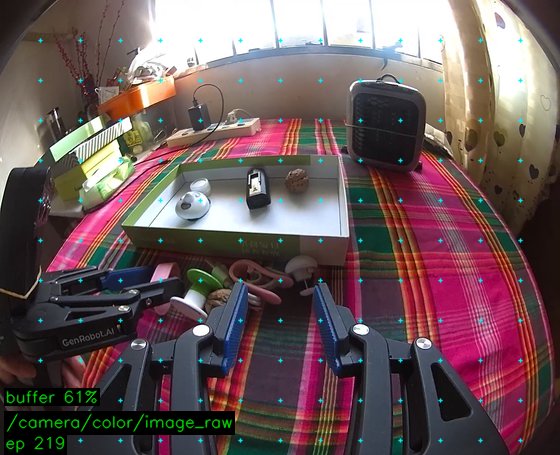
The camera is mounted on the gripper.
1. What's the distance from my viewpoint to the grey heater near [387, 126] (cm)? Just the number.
24.0
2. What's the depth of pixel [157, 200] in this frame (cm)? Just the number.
26.2
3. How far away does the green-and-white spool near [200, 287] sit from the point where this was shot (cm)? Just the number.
15.9
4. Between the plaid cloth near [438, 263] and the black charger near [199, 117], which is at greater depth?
black charger
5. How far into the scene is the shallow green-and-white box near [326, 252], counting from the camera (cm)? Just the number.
16.7
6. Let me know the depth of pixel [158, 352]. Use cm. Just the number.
6.5
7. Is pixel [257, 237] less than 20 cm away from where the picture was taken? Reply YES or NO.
YES
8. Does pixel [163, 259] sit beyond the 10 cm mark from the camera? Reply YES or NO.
YES
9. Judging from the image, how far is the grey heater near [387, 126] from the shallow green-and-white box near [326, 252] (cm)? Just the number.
20.9
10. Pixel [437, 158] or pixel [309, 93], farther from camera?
pixel [309, 93]
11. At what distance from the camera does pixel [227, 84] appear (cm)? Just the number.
54.5
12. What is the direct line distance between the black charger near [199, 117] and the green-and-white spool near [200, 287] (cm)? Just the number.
47.1
